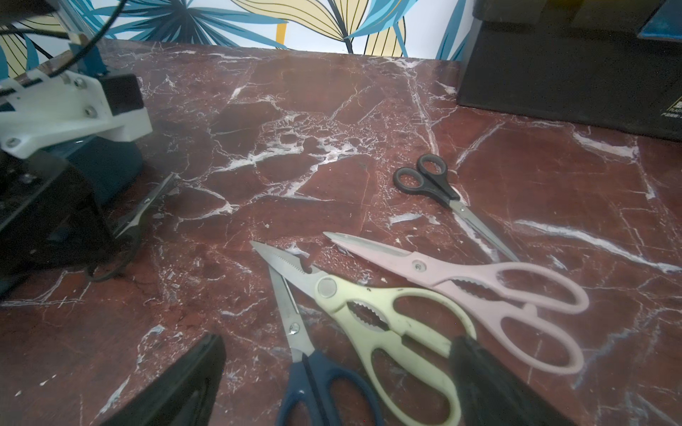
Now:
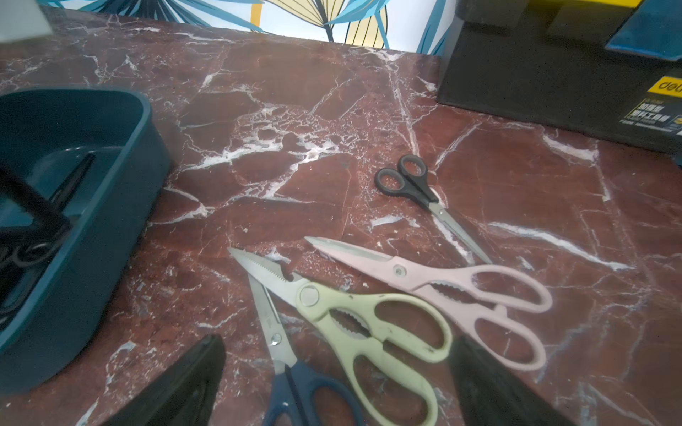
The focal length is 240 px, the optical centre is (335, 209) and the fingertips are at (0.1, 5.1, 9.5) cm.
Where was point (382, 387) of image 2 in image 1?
[401, 382]
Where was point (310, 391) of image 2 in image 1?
[327, 381]
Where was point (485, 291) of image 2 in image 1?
[512, 289]
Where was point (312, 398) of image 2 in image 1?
[329, 388]
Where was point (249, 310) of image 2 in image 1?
[269, 300]
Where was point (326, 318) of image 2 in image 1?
[344, 310]
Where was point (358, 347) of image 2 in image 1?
[376, 340]
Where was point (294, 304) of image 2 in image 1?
[312, 296]
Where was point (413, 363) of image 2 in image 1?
[434, 359]
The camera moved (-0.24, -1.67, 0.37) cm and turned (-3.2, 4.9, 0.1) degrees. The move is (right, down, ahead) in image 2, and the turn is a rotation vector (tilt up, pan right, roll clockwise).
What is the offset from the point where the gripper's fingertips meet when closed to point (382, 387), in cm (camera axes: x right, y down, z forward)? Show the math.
Match in image 1: (401, 382)
Lens distortion: small
Without the rotation = (401, 382) rotated by (3.2, -4.9, -0.1) degrees = (378, 359)
Shift in y = 359 - 387 = -28 px
Pixels from centre = 359 - 209 = 150 px
Depth = (focal length * move down - pixels from centre * move ahead) / shift = (240 * (-1.67) - 150 * 0.37) / (-28) = (-400.8 - 55.5) / (-28) = -456.3 / (-28) = 16.3 cm
Right of the camera: about 3.2 cm
Down from the camera: about 11.3 cm
From the fingertips = (right, down, depth) - fingertips = (3.2, 11.3, 16.3) - (0.1, 5.1, 9.5) = (3.1, 6.2, 6.8) cm
Is that point where the fingertips would close? no
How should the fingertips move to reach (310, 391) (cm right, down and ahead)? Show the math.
Match in image 1: (327, 381)
Lens distortion: small
Without the rotation = (327, 381) rotated by (3.2, -4.9, -0.1) degrees = (307, 362)
Shift in y = 362 - 391 = -29 px
Pixels from centre = 362 - 209 = 153 px
Depth = (focal length * move down - pixels from centre * move ahead) / shift = (240 * (-1.67) - 153 * 0.37) / (-29) = (-400.8 - 56.61) / (-29) = -457.41 / (-29) = 15.8 cm
Right of the camera: about -1.6 cm
Down from the camera: about 11.2 cm
From the fingertips = (right, down, depth) - fingertips = (-1.6, 11.2, 15.8) - (0.1, 5.1, 9.5) = (-1.7, 6.1, 6.3) cm
Is that point where the fingertips would close? no
